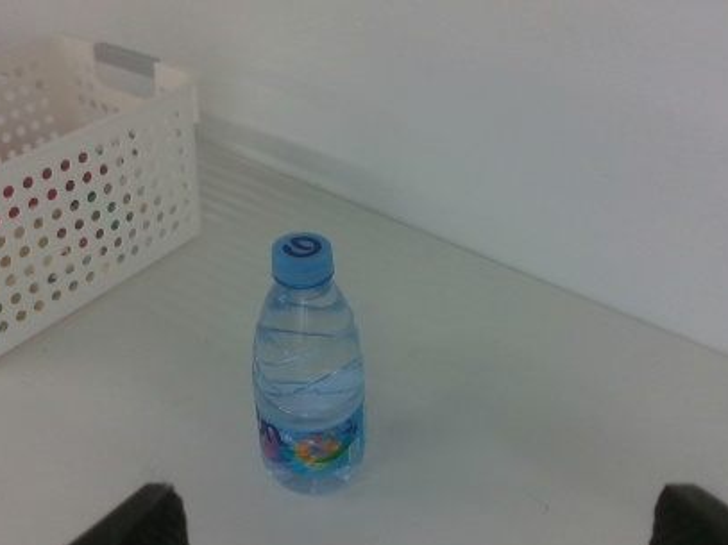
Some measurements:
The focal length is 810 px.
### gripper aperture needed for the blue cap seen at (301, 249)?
2.9 cm

